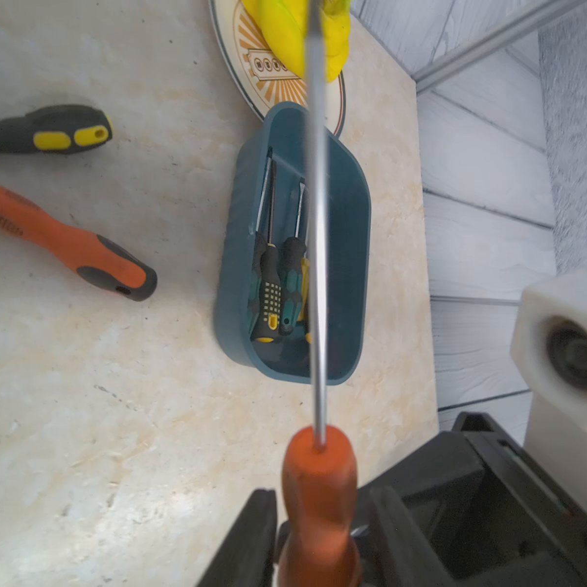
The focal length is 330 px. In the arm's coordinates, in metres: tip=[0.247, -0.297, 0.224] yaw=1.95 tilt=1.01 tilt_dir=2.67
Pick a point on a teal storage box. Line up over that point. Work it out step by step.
Teal storage box: pixel (361, 202)
Spot straight below the gripper: (83, 412)
Offset right in the picture ≈ 0.252 m
Offset up in the picture ≈ 0.204 m
Picture right, in the arm's axes = (cos(yaw), sin(yaw)) = (cos(1.95), sin(1.95)) = (-0.370, 0.929)
Picture up, in the arm's axes = (-sin(yaw), cos(yaw)) = (-0.929, -0.370)
Move = offset right × picture right + offset up × picture up = 0.252 × (-0.370, 0.929) + 0.204 × (-0.929, -0.370) = (-0.283, 0.159) m
Goal = tip + move = (0.247, -0.297) + (-0.283, 0.159) = (-0.036, -0.138) m
Length of the move = √((-0.283)² + 0.159²) = 0.325 m
Lined up already (within 0.02 m)? 0.325 ≥ 0.02, so no
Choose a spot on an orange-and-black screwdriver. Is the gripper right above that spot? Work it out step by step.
Orange-and-black screwdriver: pixel (67, 243)
Spot straight below the gripper: (83, 412)
Offset right in the picture ≈ -0.022 m
Offset up in the picture ≈ 0.101 m
Picture right, in the arm's axes = (cos(yaw), sin(yaw)) = (cos(1.95), sin(1.95)) = (-0.370, 0.929)
Picture up, in the arm's axes = (-sin(yaw), cos(yaw)) = (-0.929, -0.370)
Move = offset right × picture right + offset up × picture up = -0.022 × (-0.370, 0.929) + 0.101 × (-0.929, -0.370) = (-0.086, -0.058) m
Goal = tip + move = (0.247, -0.297) + (-0.086, -0.058) = (0.161, -0.355) m
Length of the move = √((-0.086)² + (-0.058)²) = 0.104 m
Lined up (within 0.02 m)? 0.104 ≥ 0.02, so no
